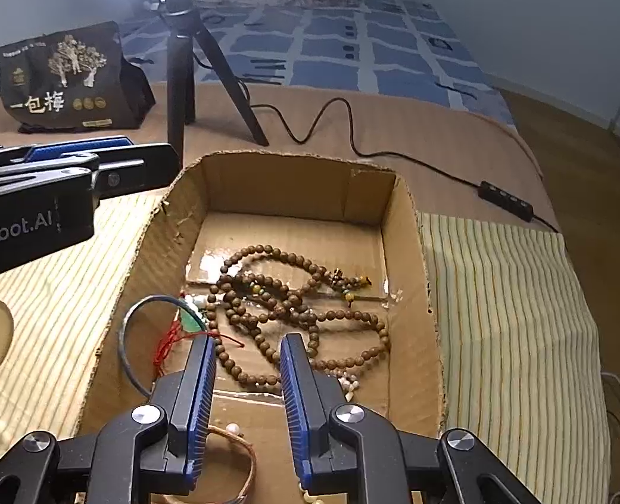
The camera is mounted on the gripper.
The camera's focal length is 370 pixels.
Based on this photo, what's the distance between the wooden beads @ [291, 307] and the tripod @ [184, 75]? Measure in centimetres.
23.1 cm.
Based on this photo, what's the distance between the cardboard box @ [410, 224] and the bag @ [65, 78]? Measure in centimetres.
44.5 cm.
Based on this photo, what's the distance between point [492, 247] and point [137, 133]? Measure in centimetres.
42.7 cm.
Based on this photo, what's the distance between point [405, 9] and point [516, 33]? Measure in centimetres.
63.4 cm.
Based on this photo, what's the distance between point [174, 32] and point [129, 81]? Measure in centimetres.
14.1 cm.
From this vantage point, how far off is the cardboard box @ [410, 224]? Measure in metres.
0.247 m.
